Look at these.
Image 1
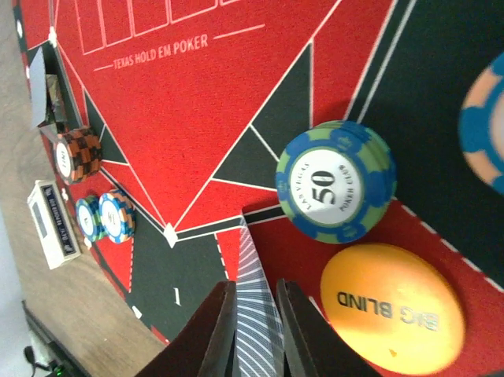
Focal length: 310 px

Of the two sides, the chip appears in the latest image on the left.
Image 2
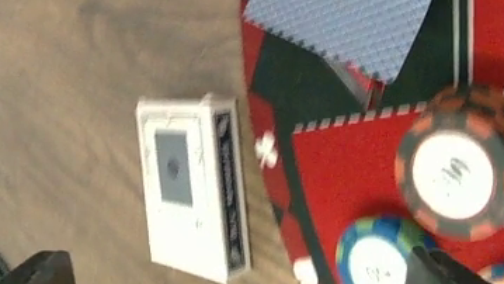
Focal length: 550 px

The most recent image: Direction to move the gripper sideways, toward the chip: right.
